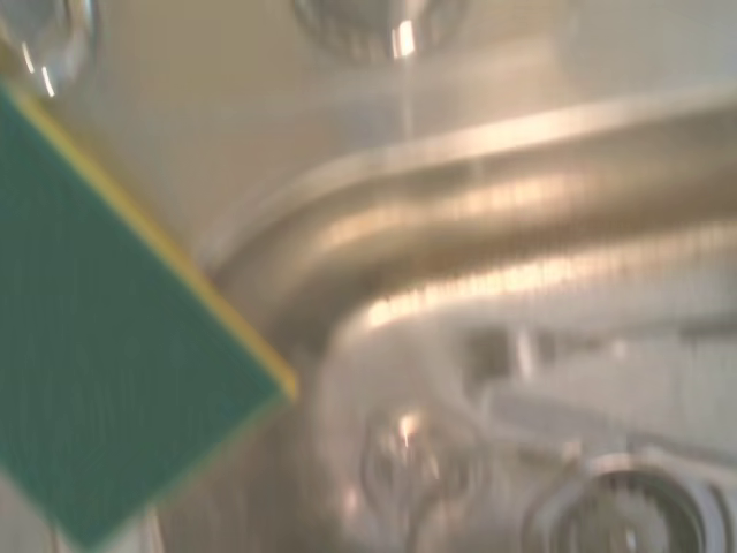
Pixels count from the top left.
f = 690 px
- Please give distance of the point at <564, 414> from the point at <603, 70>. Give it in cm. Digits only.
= 18.8
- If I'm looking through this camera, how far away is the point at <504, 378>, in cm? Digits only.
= 37.4
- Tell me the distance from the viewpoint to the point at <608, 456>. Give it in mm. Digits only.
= 375
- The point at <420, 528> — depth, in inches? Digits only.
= 14.6
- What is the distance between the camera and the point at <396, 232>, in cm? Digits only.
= 37.3
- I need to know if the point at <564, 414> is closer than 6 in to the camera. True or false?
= false
